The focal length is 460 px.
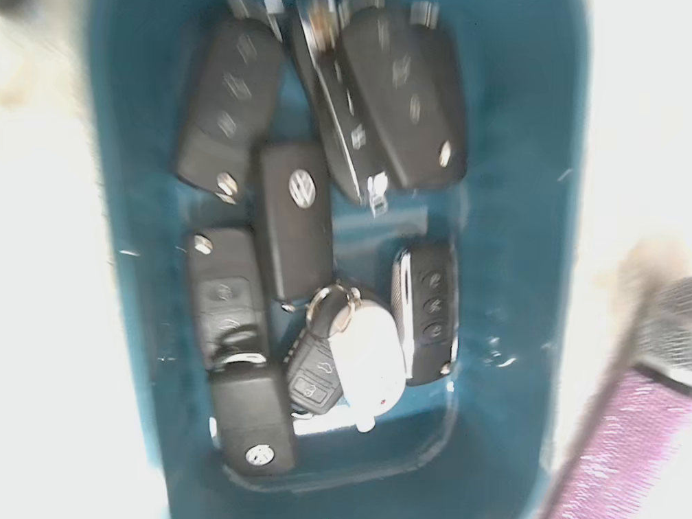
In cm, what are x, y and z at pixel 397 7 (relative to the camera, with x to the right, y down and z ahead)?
(2.0, -9.2, 19.1)

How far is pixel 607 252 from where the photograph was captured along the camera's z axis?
0.257m

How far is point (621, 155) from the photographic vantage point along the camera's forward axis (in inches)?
9.70

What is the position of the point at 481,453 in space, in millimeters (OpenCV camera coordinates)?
(72, 98, 241)

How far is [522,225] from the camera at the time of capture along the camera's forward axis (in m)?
0.197

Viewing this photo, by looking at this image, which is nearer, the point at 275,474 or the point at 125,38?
the point at 125,38

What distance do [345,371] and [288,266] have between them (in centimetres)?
5.4

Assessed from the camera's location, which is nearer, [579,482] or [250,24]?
[250,24]

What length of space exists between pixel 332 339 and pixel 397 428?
0.234 ft

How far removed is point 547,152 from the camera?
0.182 meters

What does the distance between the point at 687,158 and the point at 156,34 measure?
268mm

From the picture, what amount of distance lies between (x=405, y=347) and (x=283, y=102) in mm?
116

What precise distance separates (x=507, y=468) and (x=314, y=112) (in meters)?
0.181

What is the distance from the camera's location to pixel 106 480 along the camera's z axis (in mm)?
215

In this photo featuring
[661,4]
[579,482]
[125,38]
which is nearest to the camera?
[125,38]

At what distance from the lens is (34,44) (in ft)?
0.588

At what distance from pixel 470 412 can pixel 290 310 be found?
0.115 meters

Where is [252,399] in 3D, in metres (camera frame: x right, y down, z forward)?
(-0.042, 0.060, 0.202)

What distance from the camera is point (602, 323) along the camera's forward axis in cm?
26.6

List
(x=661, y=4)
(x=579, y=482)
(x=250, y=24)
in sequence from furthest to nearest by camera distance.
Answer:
(x=579, y=482), (x=661, y=4), (x=250, y=24)

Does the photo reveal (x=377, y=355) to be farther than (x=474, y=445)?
No

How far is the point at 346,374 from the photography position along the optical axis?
8.29 inches

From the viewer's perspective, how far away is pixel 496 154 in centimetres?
20.6
